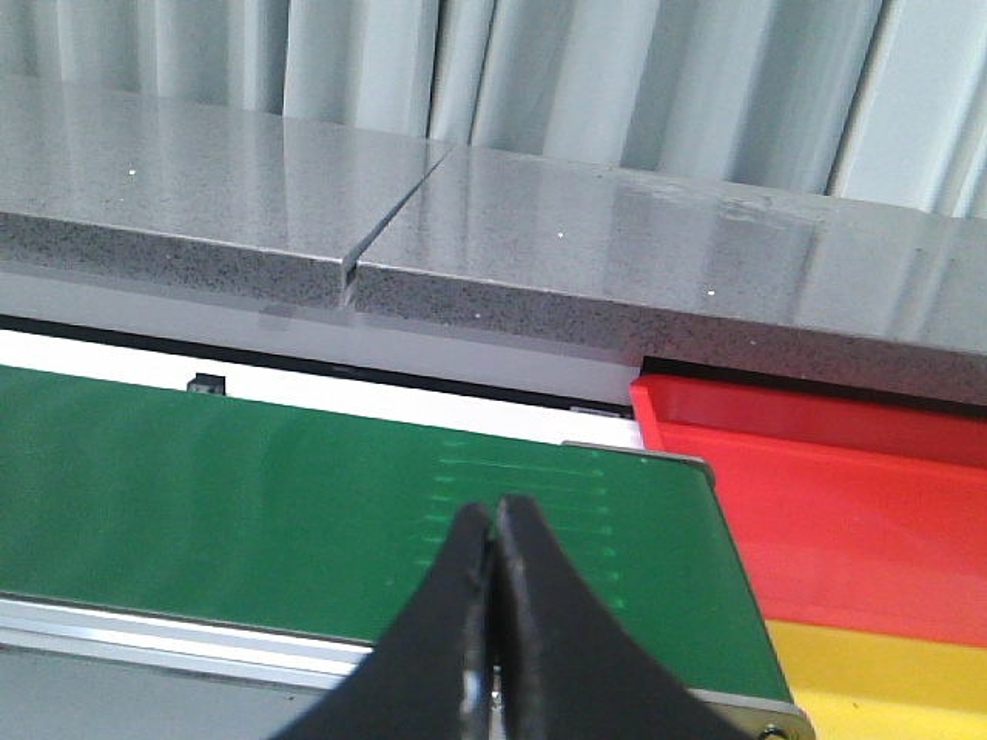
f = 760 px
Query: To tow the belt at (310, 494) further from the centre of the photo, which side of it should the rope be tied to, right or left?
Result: Left
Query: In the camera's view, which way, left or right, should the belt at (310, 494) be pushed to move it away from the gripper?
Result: Left
